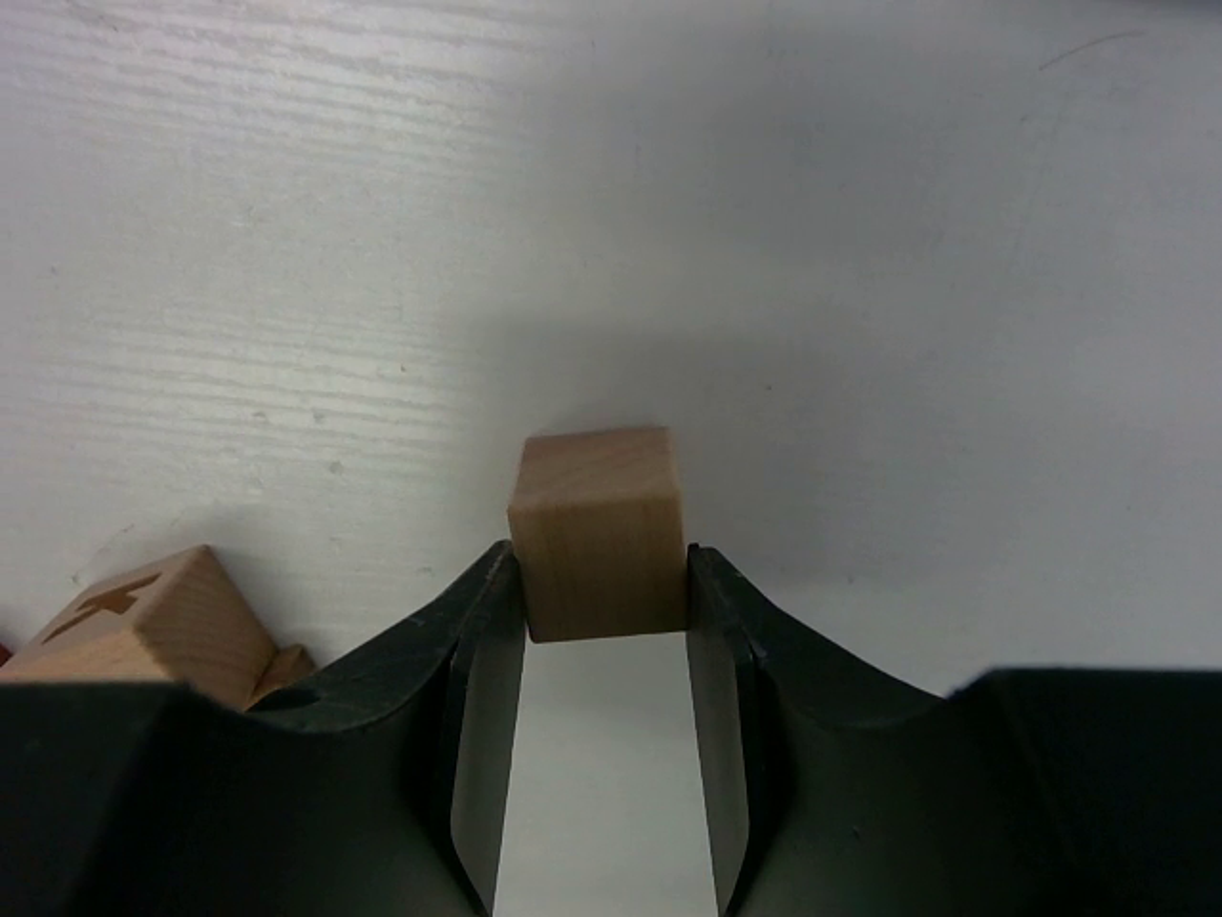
The tan plank-like block at (596, 507) measures 1.1 inches across.
